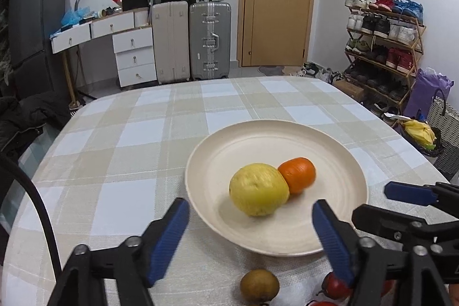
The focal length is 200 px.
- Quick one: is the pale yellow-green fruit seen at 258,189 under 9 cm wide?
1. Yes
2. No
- 1.
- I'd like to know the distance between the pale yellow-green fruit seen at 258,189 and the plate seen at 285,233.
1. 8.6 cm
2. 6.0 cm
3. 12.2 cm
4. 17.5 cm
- 2.
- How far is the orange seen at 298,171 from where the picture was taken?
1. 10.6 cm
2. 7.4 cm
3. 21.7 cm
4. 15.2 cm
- 3.
